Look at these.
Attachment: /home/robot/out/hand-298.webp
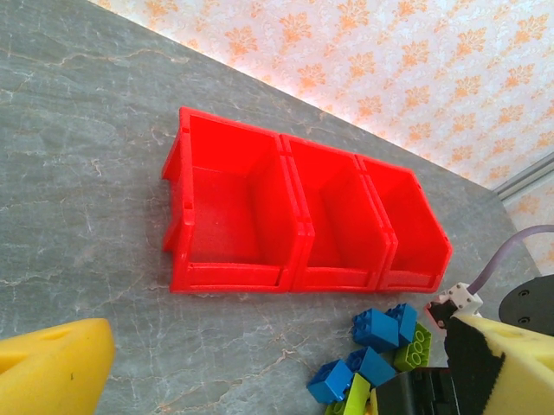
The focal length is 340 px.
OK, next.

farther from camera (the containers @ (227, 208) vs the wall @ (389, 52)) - the wall
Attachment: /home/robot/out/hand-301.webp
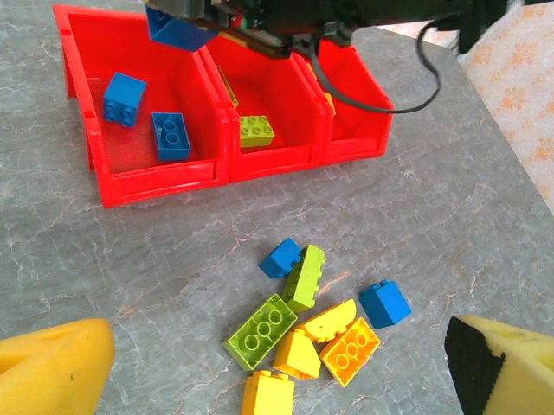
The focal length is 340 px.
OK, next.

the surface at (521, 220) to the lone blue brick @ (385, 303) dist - 16.3 in
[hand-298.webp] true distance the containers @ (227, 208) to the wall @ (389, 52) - 17.1 in
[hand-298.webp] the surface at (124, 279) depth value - 12.0 in
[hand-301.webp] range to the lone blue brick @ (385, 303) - 14.0 in
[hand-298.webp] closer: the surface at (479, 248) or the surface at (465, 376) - the surface at (465, 376)
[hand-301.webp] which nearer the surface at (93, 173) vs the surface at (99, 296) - the surface at (99, 296)
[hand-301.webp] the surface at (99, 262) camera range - 11.4 in
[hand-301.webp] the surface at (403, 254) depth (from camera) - 17.4 in
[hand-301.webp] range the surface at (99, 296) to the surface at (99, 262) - 1.2 in
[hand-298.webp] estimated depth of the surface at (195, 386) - 11.2 in
